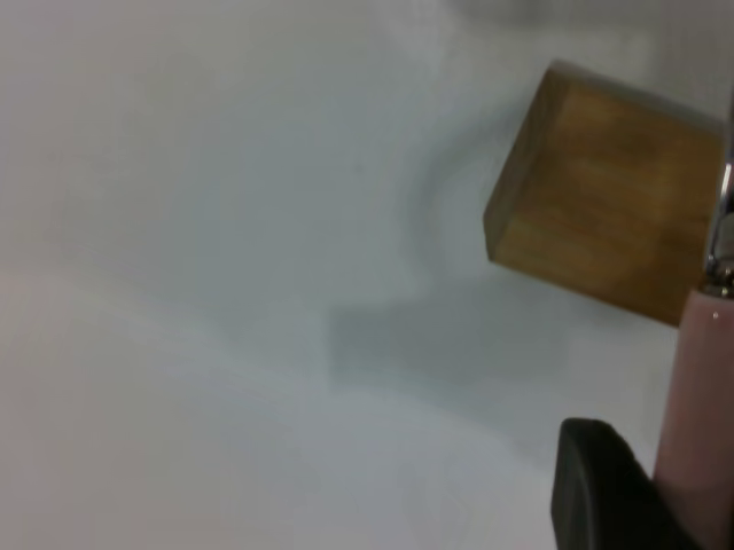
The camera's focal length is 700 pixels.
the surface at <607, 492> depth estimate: 0.096 m
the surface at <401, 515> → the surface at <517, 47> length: 0.134 m
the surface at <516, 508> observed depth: 0.202 m
